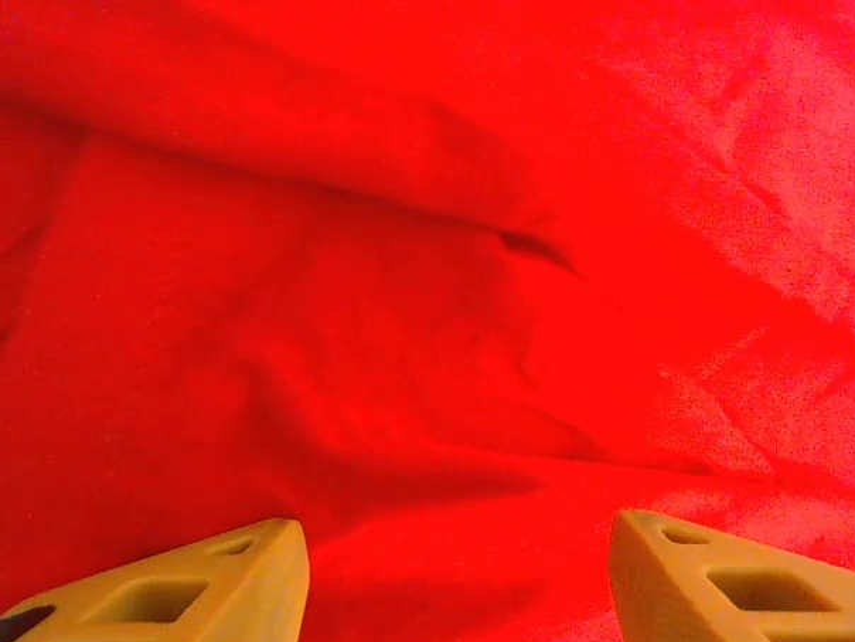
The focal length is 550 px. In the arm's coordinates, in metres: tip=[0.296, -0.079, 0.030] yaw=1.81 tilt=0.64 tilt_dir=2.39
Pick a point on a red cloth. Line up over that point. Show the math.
Red cloth: at (445, 284)
Spot straight below the gripper: (447, 534)
Offset right in the picture: about 0.005 m
Offset up in the picture: about 0.042 m
Picture right, in the arm's axes = (cos(yaw), sin(yaw)) = (cos(1.81), sin(1.81)) = (-0.237, 0.972)
Picture up, in the arm's axes = (-sin(yaw), cos(yaw)) = (-0.972, -0.237)
Move = offset right * picture right + offset up * picture up = 0.005 * (-0.237, 0.972) + 0.042 * (-0.972, -0.237) = (-0.042, -0.005) m
New position = tip + move = (0.296, -0.079) + (-0.042, -0.005) = (0.254, -0.084) m
Length of the move = sqrt((-0.042)^2 + (-0.005)^2) = 0.042 m
Lined up before moving (within 0.02 m)? 0.042 >= 0.02, so no
